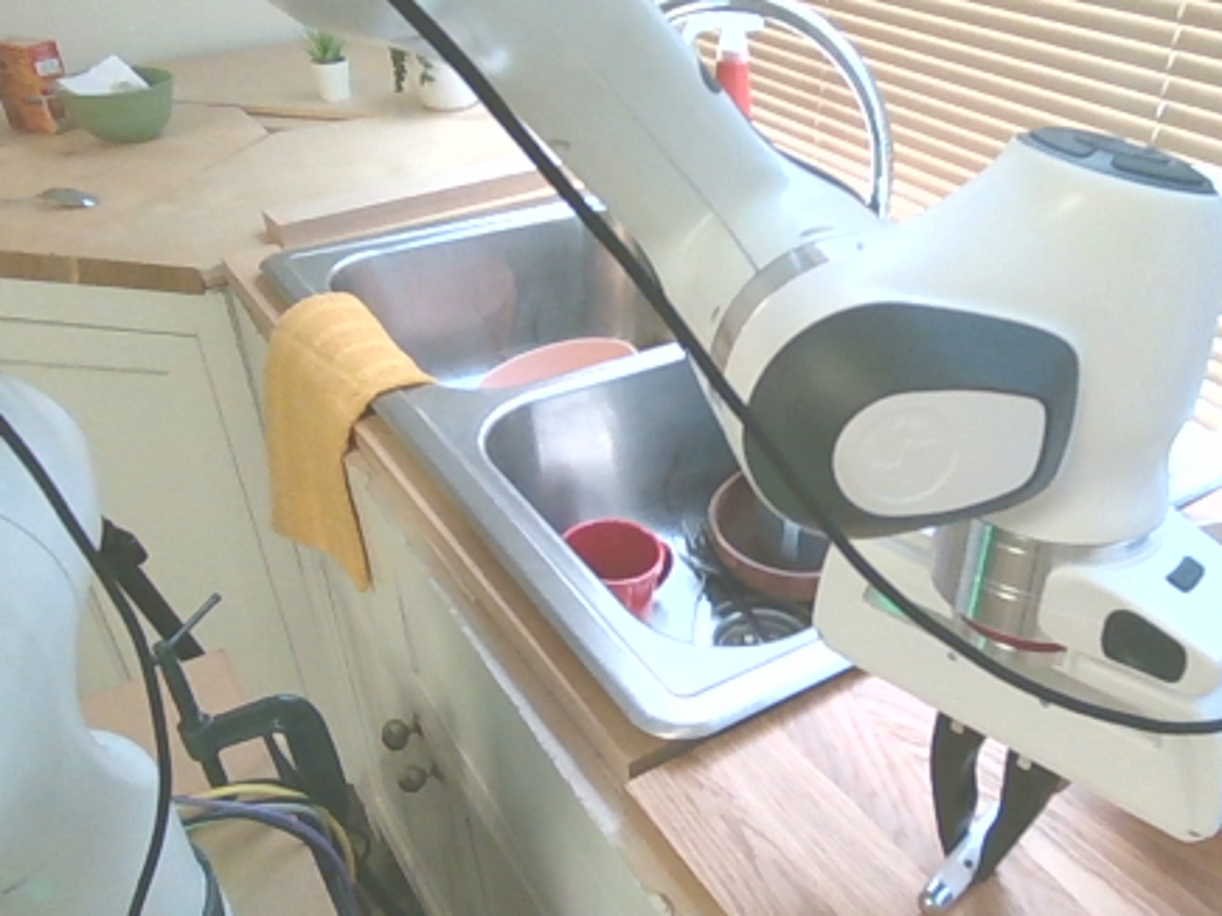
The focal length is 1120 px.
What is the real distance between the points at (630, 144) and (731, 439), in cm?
11.6
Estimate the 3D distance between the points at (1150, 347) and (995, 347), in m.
0.058
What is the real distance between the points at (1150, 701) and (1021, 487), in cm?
11.1
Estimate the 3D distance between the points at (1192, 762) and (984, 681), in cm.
8.9
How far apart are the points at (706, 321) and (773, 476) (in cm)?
7.4
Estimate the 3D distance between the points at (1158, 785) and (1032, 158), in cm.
24.5
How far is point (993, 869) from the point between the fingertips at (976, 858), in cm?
2.1
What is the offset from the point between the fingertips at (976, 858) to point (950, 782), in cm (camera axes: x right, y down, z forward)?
-1.8, -4.3, -2.6
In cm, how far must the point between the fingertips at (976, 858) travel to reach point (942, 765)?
6.2
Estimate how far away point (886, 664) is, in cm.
51.7
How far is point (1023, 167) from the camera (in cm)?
35.3
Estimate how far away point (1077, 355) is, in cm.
35.6
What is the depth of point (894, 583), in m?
0.493
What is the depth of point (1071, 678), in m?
0.451
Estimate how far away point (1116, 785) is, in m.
0.453
